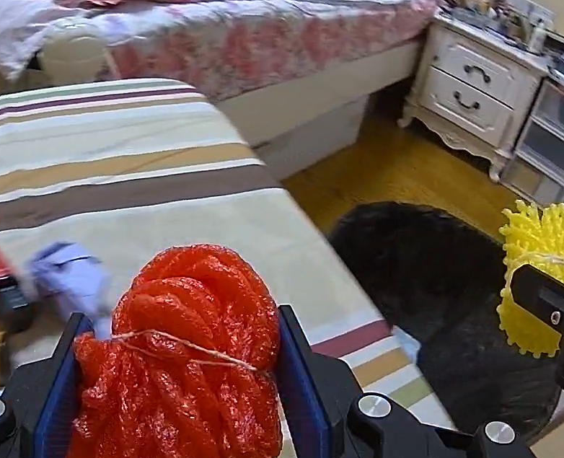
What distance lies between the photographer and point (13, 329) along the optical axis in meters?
0.173

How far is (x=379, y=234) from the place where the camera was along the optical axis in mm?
462

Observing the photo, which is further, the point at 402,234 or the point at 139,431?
the point at 402,234

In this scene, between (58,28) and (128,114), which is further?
(58,28)

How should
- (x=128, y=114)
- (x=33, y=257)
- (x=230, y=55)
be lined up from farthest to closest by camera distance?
1. (x=230, y=55)
2. (x=128, y=114)
3. (x=33, y=257)

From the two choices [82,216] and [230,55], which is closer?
[82,216]

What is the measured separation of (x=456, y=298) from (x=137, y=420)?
1.526 feet

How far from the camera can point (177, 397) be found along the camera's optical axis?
8.9 cm

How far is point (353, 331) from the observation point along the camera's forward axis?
24.0 cm

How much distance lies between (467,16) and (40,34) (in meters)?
1.752

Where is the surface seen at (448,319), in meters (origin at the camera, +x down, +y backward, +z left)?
(0.103, -0.485, -0.199)

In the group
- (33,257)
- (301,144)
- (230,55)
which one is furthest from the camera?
(301,144)

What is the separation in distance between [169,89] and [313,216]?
38.10 inches

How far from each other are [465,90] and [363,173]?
63.3 cm

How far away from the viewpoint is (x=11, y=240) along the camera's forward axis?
22.0 cm

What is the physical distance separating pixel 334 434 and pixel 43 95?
1.286 feet

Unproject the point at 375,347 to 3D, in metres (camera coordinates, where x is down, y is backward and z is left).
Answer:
(0.064, -0.236, -0.053)

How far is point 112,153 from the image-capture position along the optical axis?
0.304 meters

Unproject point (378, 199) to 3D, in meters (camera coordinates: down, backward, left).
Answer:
(-0.098, -1.499, -0.334)

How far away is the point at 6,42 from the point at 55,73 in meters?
0.119

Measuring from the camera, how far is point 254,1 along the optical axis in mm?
865

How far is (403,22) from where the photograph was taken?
144.9cm

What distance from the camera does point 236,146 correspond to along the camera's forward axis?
1.154ft
